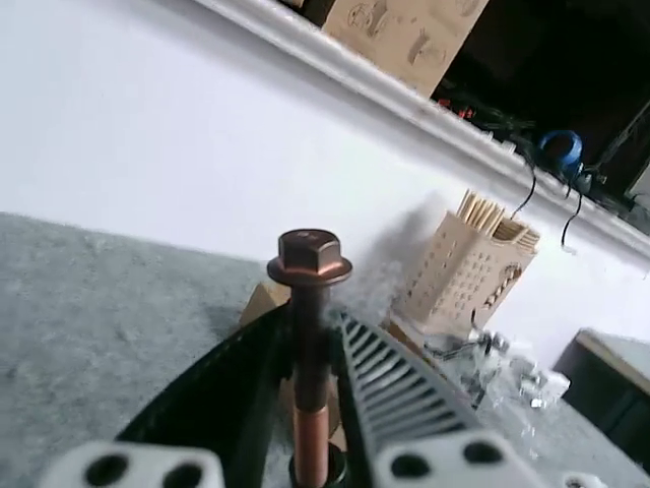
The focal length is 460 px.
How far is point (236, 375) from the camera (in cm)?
10.1
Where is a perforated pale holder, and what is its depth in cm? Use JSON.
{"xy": [465, 273], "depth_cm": 56.4}
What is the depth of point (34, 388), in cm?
25.4
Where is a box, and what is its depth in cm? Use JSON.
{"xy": [411, 38], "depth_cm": 53.5}
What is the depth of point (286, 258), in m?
0.113
